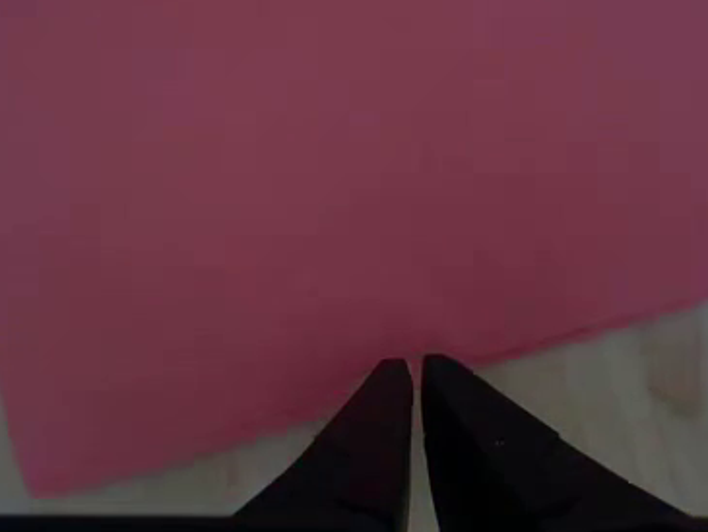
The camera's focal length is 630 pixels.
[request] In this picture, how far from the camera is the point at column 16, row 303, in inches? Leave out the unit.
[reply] 4.9
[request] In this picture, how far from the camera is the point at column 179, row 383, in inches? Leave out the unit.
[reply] 4.8
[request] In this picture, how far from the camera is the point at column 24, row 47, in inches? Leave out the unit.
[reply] 4.9
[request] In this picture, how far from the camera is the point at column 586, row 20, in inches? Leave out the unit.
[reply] 4.6
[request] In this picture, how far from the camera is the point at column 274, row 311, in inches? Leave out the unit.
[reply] 4.8
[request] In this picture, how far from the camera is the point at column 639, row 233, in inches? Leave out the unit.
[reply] 4.6
